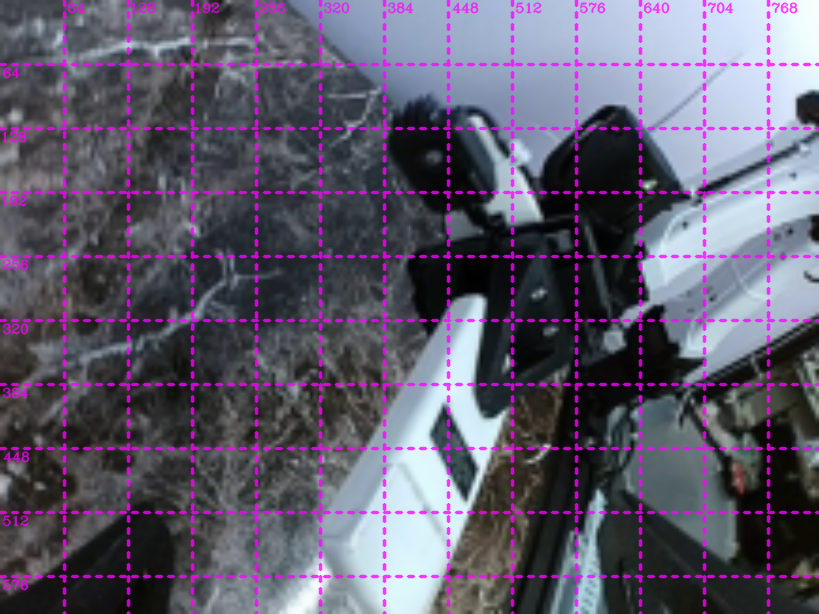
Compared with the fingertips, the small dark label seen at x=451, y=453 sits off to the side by 0.9 inches to the right.
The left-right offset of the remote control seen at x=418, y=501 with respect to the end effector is 0.4 inches to the right.
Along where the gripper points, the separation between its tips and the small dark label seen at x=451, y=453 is 2.6 inches.
